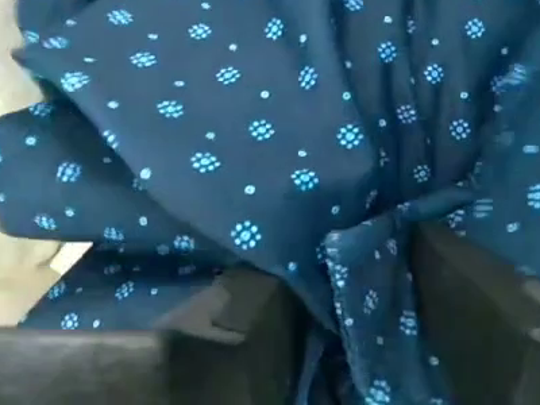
From the viewpoint of this photo, the navy dotted garment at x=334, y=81 is 10.7 cm away.
The side-to-side move that centers the gripper on the navy dotted garment is 0.8 cm to the left.
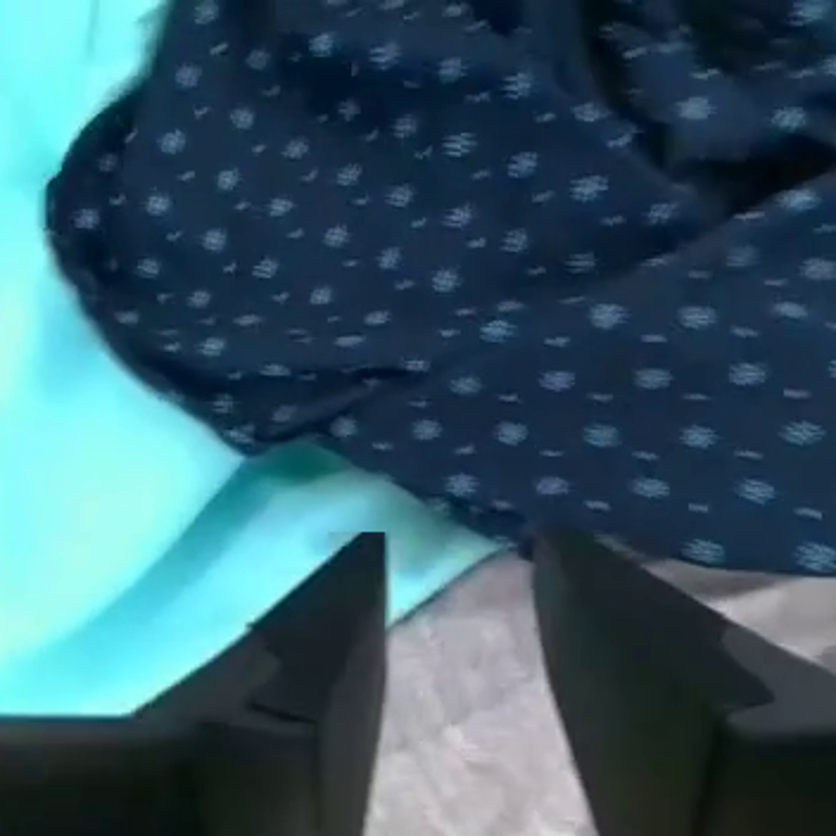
From the viewpoint of this photo, the navy dotted garment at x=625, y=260 is 15.5 cm away.
The side-to-side move that centers the gripper on the navy dotted garment is 3.7 cm to the right.
